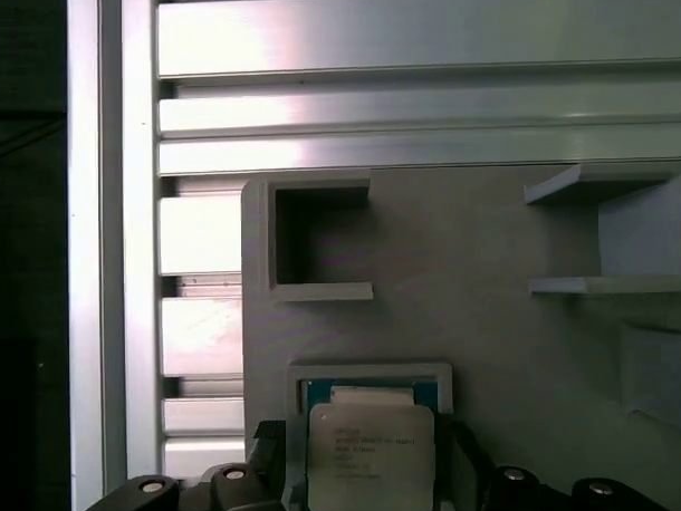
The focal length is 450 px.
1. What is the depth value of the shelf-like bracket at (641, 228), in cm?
Approx. 14.2cm
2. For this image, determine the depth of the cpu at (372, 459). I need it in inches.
Approx. 5.8in
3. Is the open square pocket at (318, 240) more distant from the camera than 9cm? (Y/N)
Y
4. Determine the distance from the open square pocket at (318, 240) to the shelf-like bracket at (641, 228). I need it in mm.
Approx. 109mm
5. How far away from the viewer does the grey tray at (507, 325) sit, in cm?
Approx. 16.5cm
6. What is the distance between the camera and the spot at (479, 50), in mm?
Approx. 177mm
